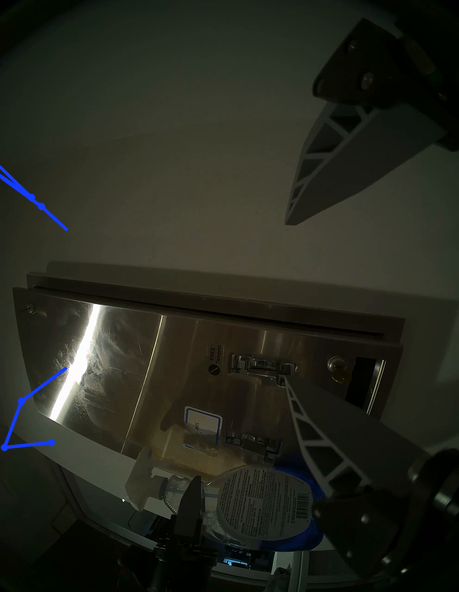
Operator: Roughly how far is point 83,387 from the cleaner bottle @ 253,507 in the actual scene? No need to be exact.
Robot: 343 mm
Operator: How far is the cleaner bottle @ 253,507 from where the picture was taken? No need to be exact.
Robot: 239 mm
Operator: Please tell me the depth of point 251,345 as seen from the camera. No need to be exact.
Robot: 281 mm
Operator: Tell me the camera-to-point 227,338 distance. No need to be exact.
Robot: 288 mm
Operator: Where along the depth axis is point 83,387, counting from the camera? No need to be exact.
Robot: 382 mm
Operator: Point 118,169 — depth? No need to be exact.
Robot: 344 mm
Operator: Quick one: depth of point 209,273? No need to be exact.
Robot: 332 mm
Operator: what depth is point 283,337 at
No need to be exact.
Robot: 269 mm
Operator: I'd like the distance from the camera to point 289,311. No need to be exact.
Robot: 296 mm
